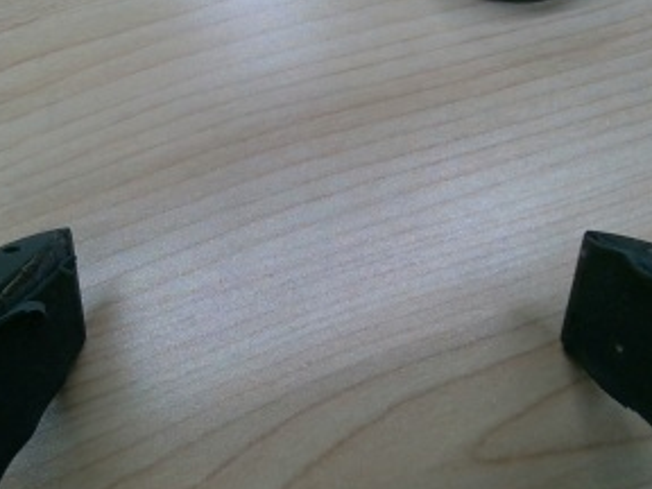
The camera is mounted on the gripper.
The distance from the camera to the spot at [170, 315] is 9.7 centimeters.
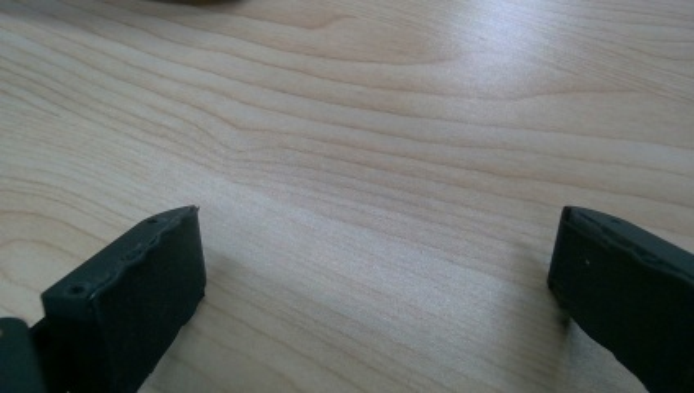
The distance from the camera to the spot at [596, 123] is 12.1 centimeters.
